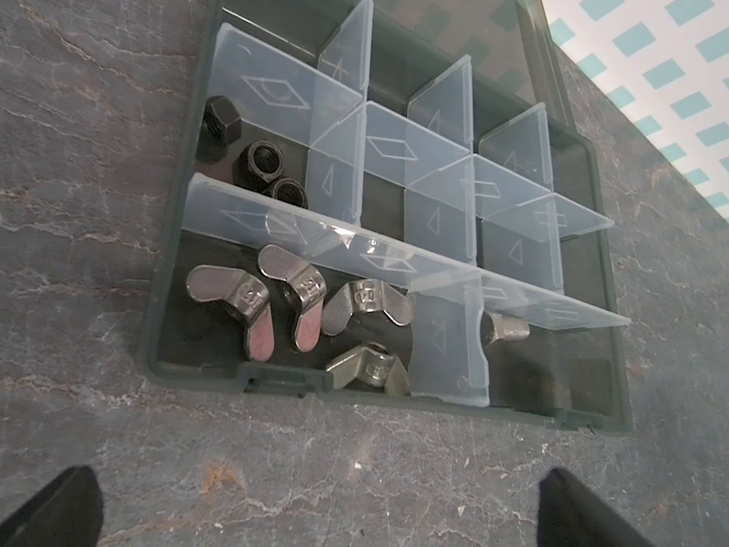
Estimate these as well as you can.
Prompt: Distance from the end of the fingers to the small black nut at pixel (223, 123), please. Answer in cm. Digits only.
Response: 16.2

Prompt: Side offset from my fingertips to the dark grey plastic organizer box at pixel (430, 211) in cm? Digits only. Use signs: + is right.
Response: 7.3

Prompt: How far to go forward till I'm level with the dark grey plastic organizer box at pixel (430, 211) in cm? Digits only.
Response: 18.2

